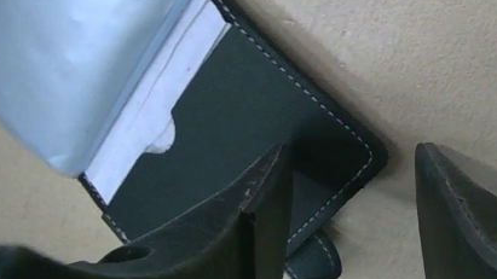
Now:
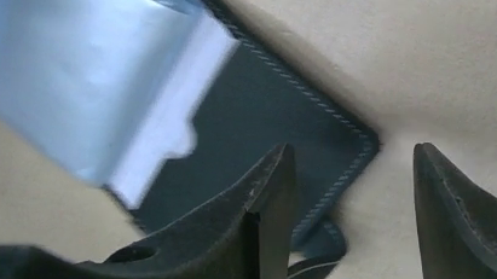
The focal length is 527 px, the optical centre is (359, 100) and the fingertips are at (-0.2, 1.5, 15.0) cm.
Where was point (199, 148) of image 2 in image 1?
[180, 143]
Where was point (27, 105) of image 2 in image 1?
out of view
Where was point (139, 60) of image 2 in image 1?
[122, 39]
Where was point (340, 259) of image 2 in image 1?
out of view
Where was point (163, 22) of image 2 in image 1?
out of view
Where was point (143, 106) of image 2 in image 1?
[124, 91]
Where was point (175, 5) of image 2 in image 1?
out of view
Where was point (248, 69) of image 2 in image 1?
[242, 58]
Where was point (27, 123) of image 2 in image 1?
out of view
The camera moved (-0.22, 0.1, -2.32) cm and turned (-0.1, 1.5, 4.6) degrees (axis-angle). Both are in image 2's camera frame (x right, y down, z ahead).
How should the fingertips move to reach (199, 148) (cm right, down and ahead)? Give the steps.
Match in image 1: (180, 143)
Lens distortion: small
Without the rotation = (180, 143) rotated by (0.1, -1.5, -4.6) degrees = (169, 157)
Parallax in x = 169 - 199 = -30 px
Pixels from centre = 169 - 359 = -190 px
Depth = (focal length * move right - pixels from centre * move ahead) / parallax = (527 * (-0.22) - (-190) * (-2.32)) / (-30) = (-115.94 - 440.8) / (-30) = -556.74 / (-30) = 18.6 cm
Right of the camera = (x - centre x) * depth / focal length = (199 - 359) * 18.6 / 527 = -5.6 cm
Down from the camera = (y - centre y) * depth / focal length = (148 - 100) * 18.6 / 527 = 1.7 cm
From the fingertips = (right, down, depth) - fingertips = (-5.6, 1.7, 18.6) - (-0.2, 1.5, 15.0) = (-5.4, 0.2, 3.6) cm
Would closing now pinch that exact spot? no
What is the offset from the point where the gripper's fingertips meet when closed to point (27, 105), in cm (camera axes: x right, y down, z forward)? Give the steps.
Match in image 1: out of view, so can't triangulate
Depth by eye: about 20.1 cm
Right of the camera = (x - centre x) * depth / focal length = (27 - 359) * 20.1 / 527 = -12.7 cm
Down from the camera = (y - centre y) * depth / focal length = (105 - 100) * 20.1 / 527 = 0.2 cm
From the fingertips = (right, down, depth) - fingertips = (-12.7, 0.2, 20.1) - (-0.2, 1.5, 15.0) = (-12.5, -1.3, 5.1) cm
Would closing now pinch that exact spot? no
